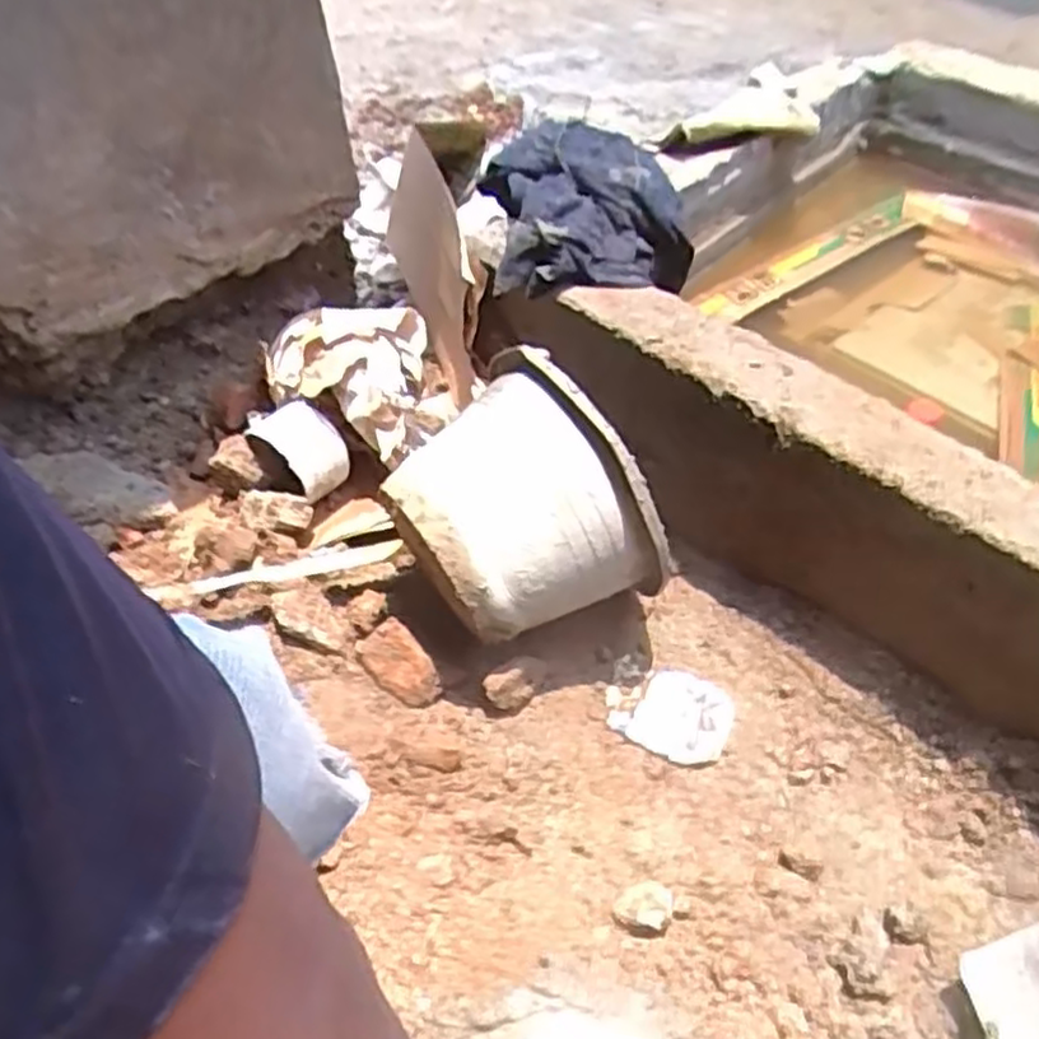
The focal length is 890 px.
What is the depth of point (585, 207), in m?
0.81
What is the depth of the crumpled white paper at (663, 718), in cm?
73.8
